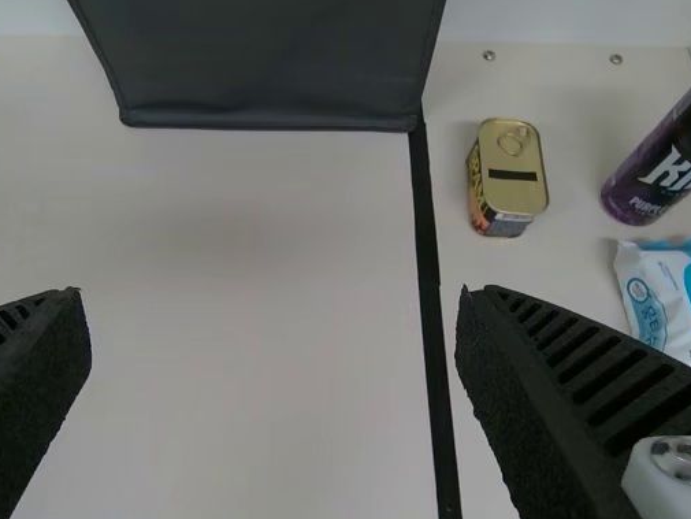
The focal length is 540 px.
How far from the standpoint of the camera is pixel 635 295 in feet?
1.530

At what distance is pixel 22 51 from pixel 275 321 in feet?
1.362

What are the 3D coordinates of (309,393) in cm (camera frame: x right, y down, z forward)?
(-2.9, 10.7, 42.6)

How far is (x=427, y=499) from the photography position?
400 mm

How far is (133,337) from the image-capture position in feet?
1.424

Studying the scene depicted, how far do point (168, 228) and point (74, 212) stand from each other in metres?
0.090

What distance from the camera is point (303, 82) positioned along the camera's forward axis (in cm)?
48.8

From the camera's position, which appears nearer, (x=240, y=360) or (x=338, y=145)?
(x=240, y=360)

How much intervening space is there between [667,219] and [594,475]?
540mm

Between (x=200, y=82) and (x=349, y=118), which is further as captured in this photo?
(x=349, y=118)

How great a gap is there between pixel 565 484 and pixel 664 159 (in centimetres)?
44.9

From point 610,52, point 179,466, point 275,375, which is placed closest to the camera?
point 179,466

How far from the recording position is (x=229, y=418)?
41.3 cm

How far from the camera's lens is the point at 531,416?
0.080 meters

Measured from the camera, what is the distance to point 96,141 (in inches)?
20.27

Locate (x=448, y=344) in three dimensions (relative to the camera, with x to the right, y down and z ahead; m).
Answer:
(0.085, 0.071, 0.454)

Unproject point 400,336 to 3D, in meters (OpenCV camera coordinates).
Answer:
(0.045, 0.064, 0.454)

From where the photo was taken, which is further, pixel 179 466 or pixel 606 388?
pixel 179 466

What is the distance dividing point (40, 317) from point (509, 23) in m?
0.614

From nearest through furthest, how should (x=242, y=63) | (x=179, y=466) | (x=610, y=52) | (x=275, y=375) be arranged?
(x=179, y=466) → (x=275, y=375) → (x=242, y=63) → (x=610, y=52)

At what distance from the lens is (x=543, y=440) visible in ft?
0.251

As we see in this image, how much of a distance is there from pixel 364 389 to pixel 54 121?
0.403 metres

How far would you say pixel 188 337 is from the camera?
438 mm
